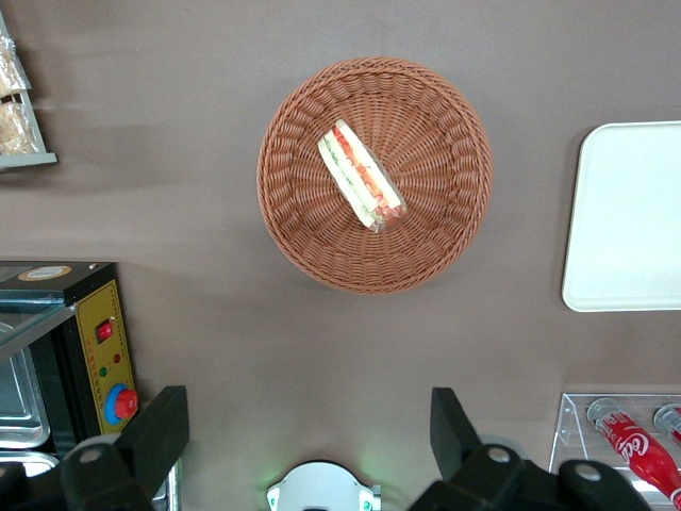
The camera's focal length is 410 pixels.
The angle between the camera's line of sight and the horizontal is 73 deg.
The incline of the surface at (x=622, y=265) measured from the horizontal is 0 deg.
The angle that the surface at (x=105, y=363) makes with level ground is 90 deg.
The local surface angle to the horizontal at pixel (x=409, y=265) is 53 deg.
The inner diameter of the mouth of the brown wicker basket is 0.274 m.
